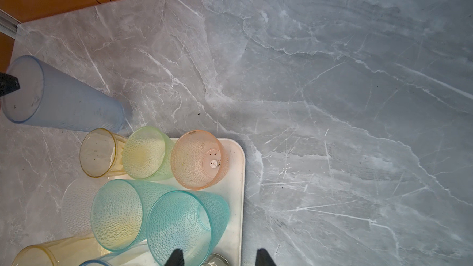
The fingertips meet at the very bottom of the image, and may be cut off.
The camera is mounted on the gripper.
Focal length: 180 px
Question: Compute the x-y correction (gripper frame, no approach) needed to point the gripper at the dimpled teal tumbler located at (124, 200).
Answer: 11.4 centimeters to the left, then 5.3 centimeters down.

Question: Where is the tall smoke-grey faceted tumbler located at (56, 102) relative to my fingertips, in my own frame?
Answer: 23.2 centimeters to the left, then 3.6 centimeters up, then 20.1 centimeters forward.

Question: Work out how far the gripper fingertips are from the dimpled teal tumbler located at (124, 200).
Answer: 16.7 centimeters.

